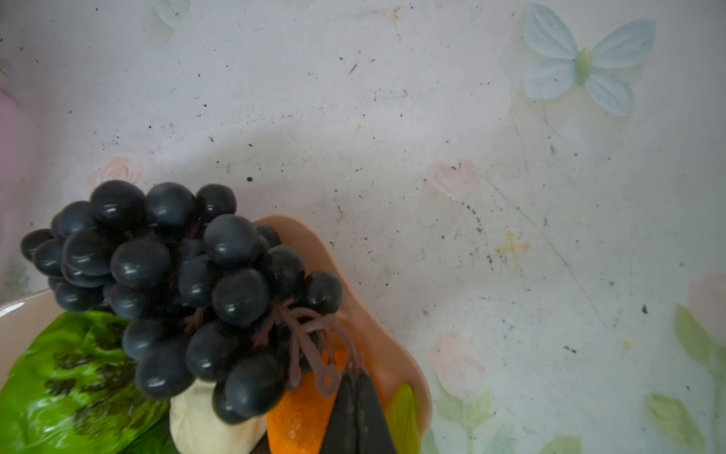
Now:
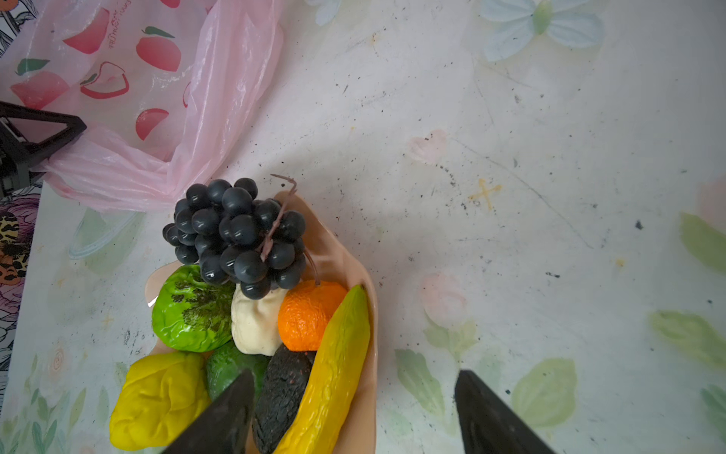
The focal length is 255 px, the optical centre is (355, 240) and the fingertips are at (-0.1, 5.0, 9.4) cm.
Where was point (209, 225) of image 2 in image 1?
[150, 273]
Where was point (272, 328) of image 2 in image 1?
[252, 430]
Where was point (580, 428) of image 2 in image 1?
out of view
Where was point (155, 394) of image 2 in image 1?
out of view
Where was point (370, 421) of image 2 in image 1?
out of view
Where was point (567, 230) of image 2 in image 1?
[586, 305]
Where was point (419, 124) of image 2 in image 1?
[446, 147]
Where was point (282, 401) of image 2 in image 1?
out of view
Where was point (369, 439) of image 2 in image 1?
out of view
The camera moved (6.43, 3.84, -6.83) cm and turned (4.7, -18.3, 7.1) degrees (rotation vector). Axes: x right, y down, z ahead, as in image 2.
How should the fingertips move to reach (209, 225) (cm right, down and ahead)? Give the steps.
In image 1: (150, 273)
Lens distortion: small
Corrected for the turn = (150, 273) rotated by (-4.7, 18.3, -7.1) degrees = (263, 304)
Disparity in y = 304 - 225 = 79 px
Pixels from centre = 304 - 240 = 64 px
Depth = (focal length * move down - pixels from centre * move ahead) / disparity = (255 * 3.84 - 64 * (-6.83)) / 79 = (979.2 - (-437.12)) / 79 = 1416.32 / 79 = 17.9 cm
Right of the camera = (x - centre x) * depth / focal length = (209 - 355) * 17.9 / 255 = -10.2 cm
Down from the camera = (y - centre y) * depth / focal length = (225 - 240) * 17.9 / 255 = -1.1 cm
Offset = (right, down, depth) - fingertips = (-10.2, -1.1, 17.9) - (-0.1, 5.0, 9.4) = (-10.1, -6.1, 8.5) cm
Between the fingers? no
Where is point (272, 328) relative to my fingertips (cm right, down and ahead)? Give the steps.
In image 1: (252, 430)
Lens distortion: small
Corrected for the turn = (252, 430) rotated by (-4.7, 18.3, -7.1) degrees = (360, 458)
Disparity in y = 458 - 328 = 130 px
Pixels from centre = 458 - 240 = 218 px
Depth = (focal length * move down - pixels from centre * move ahead) / disparity = (255 * 3.84 - 218 * (-6.83)) / 130 = (979.2 - (-1488.94)) / 130 = 2468.14 / 130 = 19.0 cm
Right of the camera: about -6.2 cm
Down from the camera: about 6.1 cm
Offset = (right, down, depth) - fingertips = (-6.2, 6.1, 19.0) - (-0.1, 5.0, 9.4) = (-6.1, 1.1, 9.6) cm
Between the fingers? no
